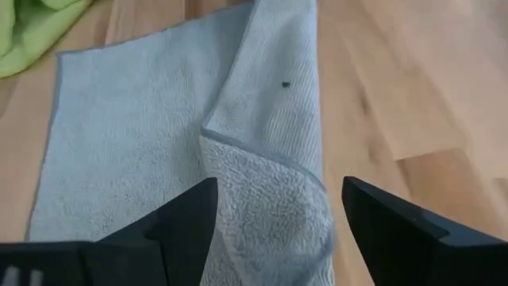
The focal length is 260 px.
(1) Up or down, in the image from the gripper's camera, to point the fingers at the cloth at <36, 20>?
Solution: Aiming the end effector at the cloth at <36, 20> requires, in the camera image, a move up.
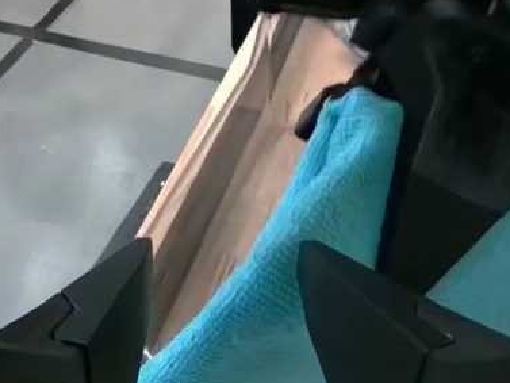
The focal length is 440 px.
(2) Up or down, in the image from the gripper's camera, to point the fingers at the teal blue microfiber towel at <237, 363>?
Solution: Aiming the end effector at the teal blue microfiber towel requires, in the camera image, a move down.
